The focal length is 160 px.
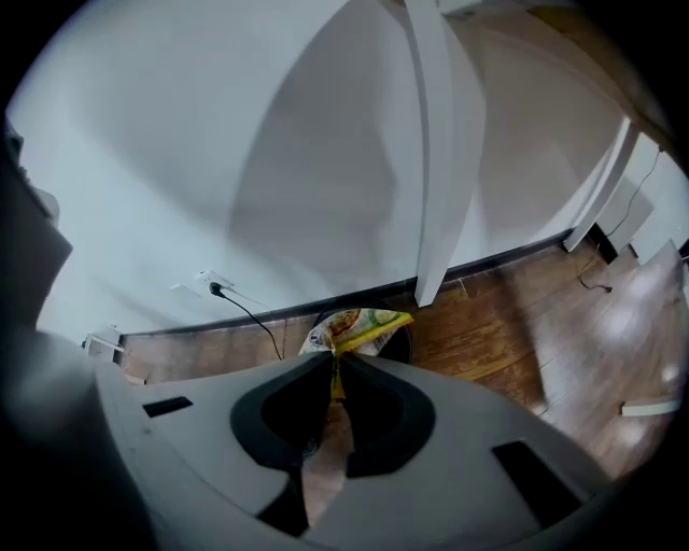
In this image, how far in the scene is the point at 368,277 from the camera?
498mm

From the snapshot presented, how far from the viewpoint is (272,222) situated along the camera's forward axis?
295 millimetres

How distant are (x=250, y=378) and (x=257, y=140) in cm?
27.1

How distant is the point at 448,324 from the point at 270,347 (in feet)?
2.349

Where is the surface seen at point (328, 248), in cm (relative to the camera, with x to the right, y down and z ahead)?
(-3.1, -6.1, 37.2)

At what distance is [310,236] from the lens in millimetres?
336

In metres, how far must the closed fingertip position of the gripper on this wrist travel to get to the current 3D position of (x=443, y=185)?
0.245

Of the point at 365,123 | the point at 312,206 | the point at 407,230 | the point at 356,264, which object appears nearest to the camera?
the point at 365,123

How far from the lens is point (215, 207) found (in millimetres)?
244

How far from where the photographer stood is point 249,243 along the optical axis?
0.330 meters

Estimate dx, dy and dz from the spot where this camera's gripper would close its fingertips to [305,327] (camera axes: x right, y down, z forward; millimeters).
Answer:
(-146, 167, 538)

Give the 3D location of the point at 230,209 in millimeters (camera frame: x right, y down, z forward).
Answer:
(-205, -120, 254)

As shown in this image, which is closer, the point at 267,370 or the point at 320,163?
the point at 267,370

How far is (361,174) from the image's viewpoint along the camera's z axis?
0.237m

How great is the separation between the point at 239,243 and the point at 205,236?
0.081m

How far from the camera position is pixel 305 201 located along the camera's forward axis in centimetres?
26.8

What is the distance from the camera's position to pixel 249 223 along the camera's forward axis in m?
0.287

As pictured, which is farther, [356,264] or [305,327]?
[305,327]

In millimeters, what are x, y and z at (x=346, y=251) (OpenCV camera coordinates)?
(9, -56, 388)

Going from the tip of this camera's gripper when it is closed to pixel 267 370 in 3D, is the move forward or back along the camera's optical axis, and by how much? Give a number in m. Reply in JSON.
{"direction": "back", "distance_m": 0.033}

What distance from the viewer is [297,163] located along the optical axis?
0.211 metres

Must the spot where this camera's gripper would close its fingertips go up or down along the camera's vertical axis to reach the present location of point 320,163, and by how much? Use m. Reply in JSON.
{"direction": "up", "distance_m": 0.220}

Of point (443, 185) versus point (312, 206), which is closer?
point (443, 185)

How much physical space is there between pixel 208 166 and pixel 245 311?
23.00 inches

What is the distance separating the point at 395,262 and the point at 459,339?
36.7 cm

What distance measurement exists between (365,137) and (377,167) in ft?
0.167

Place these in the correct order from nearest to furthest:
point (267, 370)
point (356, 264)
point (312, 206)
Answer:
point (267, 370)
point (312, 206)
point (356, 264)
